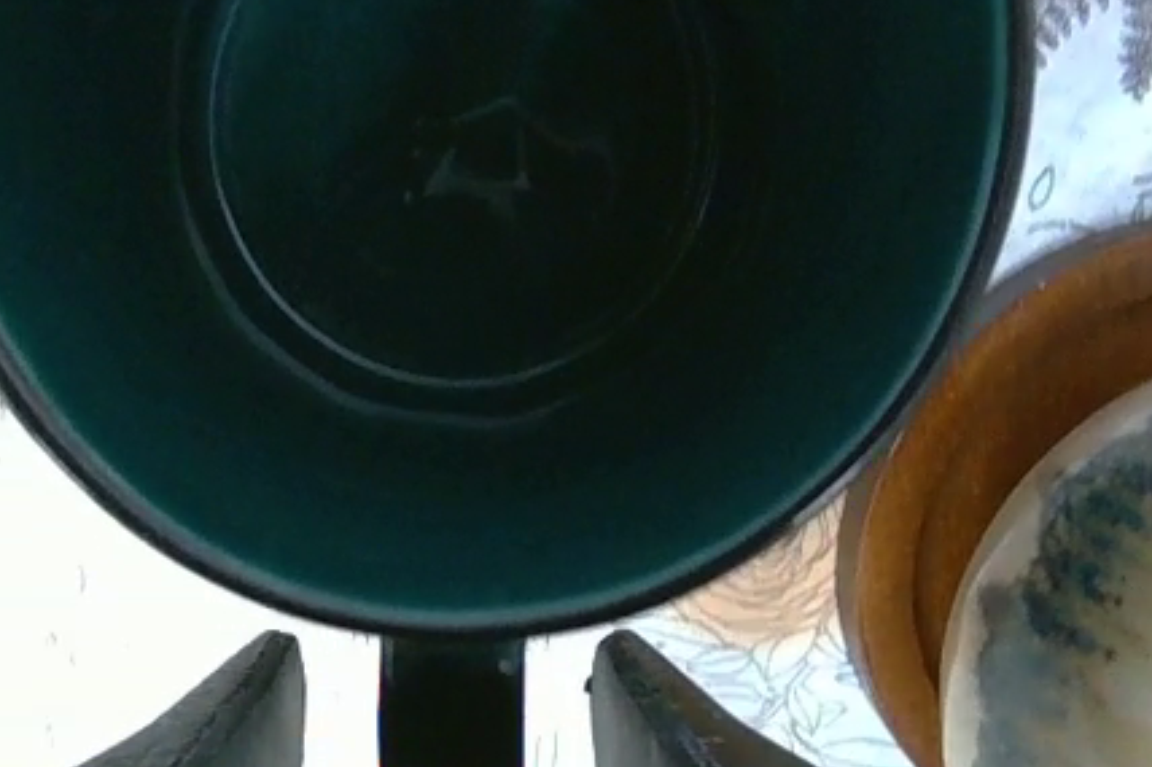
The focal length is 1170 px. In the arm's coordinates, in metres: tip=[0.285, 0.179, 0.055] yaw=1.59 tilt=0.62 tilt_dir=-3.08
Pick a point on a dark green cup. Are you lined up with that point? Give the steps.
Dark green cup: at (461, 170)
Where the gripper would land, going straight down: (446, 656)
Gap right in the picture ≈ 0.001 m
Gap up in the picture ≈ 0.061 m
Picture right, in the arm's axes = (cos(yaw), sin(yaw)) = (cos(1.59), sin(1.59)) = (-0.019, 1.000)
Picture up, in the arm's axes = (-sin(yaw), cos(yaw)) = (-1.000, -0.019)
Move = gap right · picture right + gap up · picture up = 0.001 · (-0.019, 1.000) + 0.061 · (-1.000, -0.019) = (-0.061, 0.000) m
Goal = tip + move = (0.285, 0.179) + (-0.061, 0.000) = (0.224, 0.179) m
Distance to move = √((-0.061)² + 0.000²) = 0.061 m
Lined up (within 0.02 m)? 0.061 ≥ 0.02, so no
